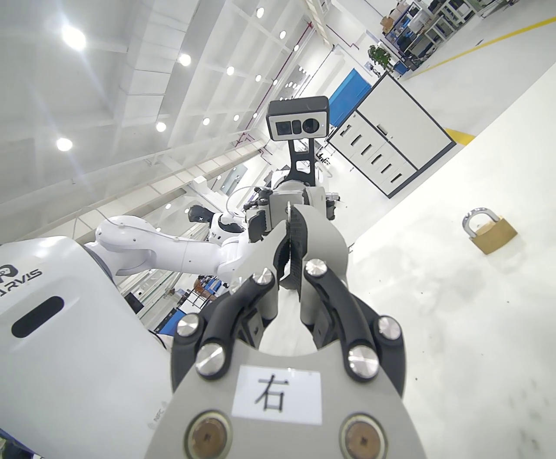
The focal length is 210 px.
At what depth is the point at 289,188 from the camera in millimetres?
262

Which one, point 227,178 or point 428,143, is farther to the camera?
point 227,178

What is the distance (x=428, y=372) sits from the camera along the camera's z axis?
0.228 m

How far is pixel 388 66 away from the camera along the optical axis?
17.092ft

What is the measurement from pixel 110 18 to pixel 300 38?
192.33 inches

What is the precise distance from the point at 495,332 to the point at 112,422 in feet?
1.631

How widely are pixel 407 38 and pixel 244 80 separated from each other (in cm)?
389.1

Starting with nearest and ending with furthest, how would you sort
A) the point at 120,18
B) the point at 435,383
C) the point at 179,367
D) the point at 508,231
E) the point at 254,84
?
the point at 179,367 < the point at 435,383 < the point at 508,231 < the point at 120,18 < the point at 254,84

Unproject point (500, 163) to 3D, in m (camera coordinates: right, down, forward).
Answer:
(0.357, -0.084, 0.338)

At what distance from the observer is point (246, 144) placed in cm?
626.4

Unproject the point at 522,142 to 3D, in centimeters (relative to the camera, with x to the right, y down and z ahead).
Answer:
(38.2, -11.5, 32.2)

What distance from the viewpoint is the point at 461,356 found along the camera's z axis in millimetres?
211

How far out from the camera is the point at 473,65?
2624 millimetres

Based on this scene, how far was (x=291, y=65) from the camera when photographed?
19.026ft

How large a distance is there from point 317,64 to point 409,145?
17.025 feet

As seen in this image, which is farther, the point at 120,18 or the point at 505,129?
the point at 120,18

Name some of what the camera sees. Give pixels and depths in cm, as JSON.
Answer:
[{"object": "lock", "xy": [488, 232], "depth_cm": 25.0}, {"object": "desk", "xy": [435, 304], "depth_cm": 28.0}]

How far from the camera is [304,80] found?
19.192 ft
